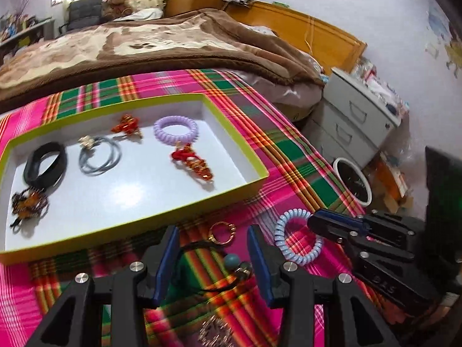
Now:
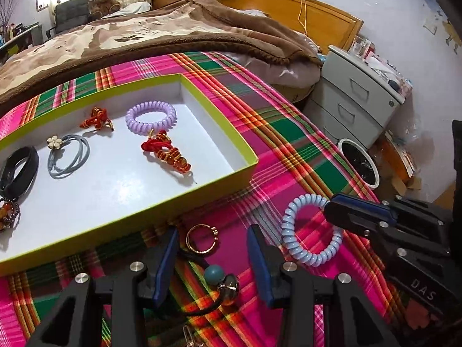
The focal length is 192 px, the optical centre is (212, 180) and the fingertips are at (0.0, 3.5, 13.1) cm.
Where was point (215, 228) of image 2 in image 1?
[232, 225]
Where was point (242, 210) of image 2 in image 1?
[252, 213]
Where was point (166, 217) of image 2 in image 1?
[191, 216]
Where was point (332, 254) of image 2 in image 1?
[315, 256]
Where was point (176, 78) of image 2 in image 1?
[198, 97]
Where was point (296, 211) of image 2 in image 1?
[286, 221]
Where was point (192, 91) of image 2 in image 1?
[212, 110]
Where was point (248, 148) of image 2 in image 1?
[260, 164]
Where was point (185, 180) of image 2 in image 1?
[208, 187]
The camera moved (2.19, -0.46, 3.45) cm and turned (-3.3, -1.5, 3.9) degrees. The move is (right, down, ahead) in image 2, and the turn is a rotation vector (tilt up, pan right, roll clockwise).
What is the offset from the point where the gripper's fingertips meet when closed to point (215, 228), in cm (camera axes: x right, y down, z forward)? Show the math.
Match in image 1: (232, 225)
Lens distortion: too large to triangulate
Depth ~ 13.2 cm
Right of the camera = (x - centre x) * depth / focal length = (215 - 212) * 13.2 / 192 = 0.2 cm
Down from the camera = (y - centre y) * depth / focal length = (228 - 180) * 13.2 / 192 = 3.3 cm
From the fingertips = (right, down, depth) - fingertips = (0.2, 3.3, 13.2) - (0.0, 3.5, 13.1) = (0.2, -0.2, 0.1) cm
Between the fingers? yes
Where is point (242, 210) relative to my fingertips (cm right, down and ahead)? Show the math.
Match in image 1: (252, 213)
Lens distortion: small
With the camera's turn undone = (252, 213) rotated by (3.3, 1.5, -3.9) degrees = (259, 199)
Shift in x = 259 - 242 = 17 px
Pixels from centre = 259 - 212 = 47 px
Depth = (focal length * move right - pixels from centre * move ahead) / shift = (192 * 2.19 - 47 * 3.45) / 17 = (420.48 - 162.15) / 17 = 258.33 / 17 = 15.2 cm
Right of the camera = (x - centre x) * depth / focal length = (242 - 212) * 15.2 / 192 = 2.4 cm
Down from the camera = (y - centre y) * depth / focal length = (210 - 180) * 15.2 / 192 = 2.4 cm
From the fingertips = (right, down, depth) - fingertips = (2.4, 2.4, 15.2) - (0.0, 3.5, 13.1) = (2.4, -1.1, 2.1) cm
Between the fingers? no
